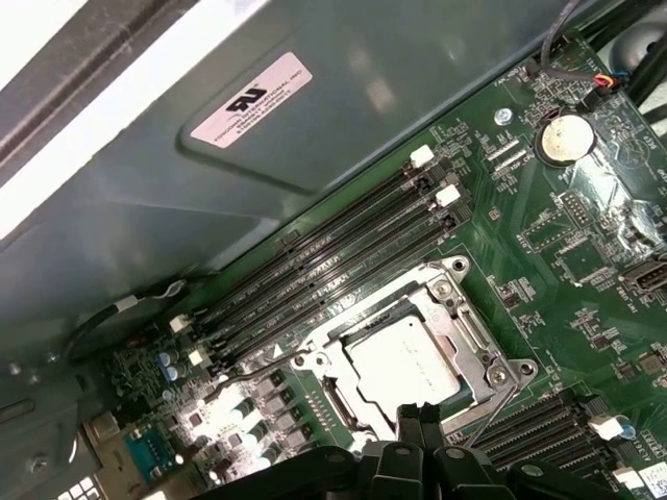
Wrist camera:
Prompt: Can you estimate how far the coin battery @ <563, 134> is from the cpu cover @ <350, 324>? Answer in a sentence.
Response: The cpu cover @ <350, 324> and the coin battery @ <563, 134> sit about 5.0 inches from each other.

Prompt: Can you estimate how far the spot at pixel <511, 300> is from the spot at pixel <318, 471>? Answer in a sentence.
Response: The spot at pixel <318, 471> and the spot at pixel <511, 300> sit about 5.0 inches from each other.

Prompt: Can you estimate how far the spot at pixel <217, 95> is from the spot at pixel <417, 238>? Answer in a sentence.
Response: The spot at pixel <417, 238> and the spot at pixel <217, 95> sit about 5.0 inches from each other.

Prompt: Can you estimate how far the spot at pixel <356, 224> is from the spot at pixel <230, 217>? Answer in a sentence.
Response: The spot at pixel <230, 217> and the spot at pixel <356, 224> sit about 2.6 inches from each other.

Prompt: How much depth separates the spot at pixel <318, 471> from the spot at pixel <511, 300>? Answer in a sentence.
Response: Behind the spot at pixel <318, 471>, at a greater camera distance, sits the spot at pixel <511, 300>, by 3.5 inches.

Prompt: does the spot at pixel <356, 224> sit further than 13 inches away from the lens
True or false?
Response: False.

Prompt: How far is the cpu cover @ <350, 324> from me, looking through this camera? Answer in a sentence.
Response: Relative to the camera, the cpu cover @ <350, 324> sits at a depth of 8.1 inches.

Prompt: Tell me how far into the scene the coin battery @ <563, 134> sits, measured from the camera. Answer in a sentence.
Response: The coin battery @ <563, 134> is at a depth of 6.8 inches.

